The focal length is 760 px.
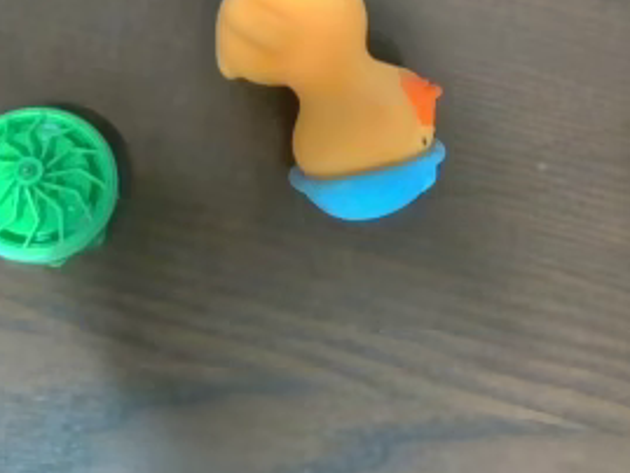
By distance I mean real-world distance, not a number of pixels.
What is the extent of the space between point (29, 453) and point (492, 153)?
20.1 cm

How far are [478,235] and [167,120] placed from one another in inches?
4.97

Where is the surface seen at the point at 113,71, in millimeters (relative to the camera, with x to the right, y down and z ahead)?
(-76, -62, 282)

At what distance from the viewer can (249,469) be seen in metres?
0.265

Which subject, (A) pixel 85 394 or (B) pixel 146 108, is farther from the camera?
(B) pixel 146 108

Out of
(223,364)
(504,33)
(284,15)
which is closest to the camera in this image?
(284,15)

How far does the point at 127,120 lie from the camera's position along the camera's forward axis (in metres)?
0.279

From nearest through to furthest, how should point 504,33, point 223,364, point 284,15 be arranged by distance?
1. point 284,15
2. point 223,364
3. point 504,33

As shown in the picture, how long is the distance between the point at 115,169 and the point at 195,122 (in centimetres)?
4.1

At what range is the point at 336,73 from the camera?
249 mm

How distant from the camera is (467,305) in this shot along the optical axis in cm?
28.9

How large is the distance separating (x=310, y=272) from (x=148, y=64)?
0.099 meters

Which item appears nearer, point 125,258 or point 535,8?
point 125,258

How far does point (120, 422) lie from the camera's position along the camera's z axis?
260mm

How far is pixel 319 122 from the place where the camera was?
0.249 m

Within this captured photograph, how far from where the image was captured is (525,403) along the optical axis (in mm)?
286

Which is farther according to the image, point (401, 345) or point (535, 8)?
point (535, 8)

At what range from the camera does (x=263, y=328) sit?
27.4cm

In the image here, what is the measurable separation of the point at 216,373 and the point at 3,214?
0.089 m

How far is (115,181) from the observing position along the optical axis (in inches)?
10.05

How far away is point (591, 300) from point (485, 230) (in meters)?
0.049

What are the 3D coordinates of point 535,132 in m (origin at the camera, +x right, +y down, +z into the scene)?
(0.089, -0.043, 0.307)

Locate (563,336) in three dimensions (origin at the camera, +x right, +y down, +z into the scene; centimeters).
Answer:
(9.4, 3.8, 29.3)
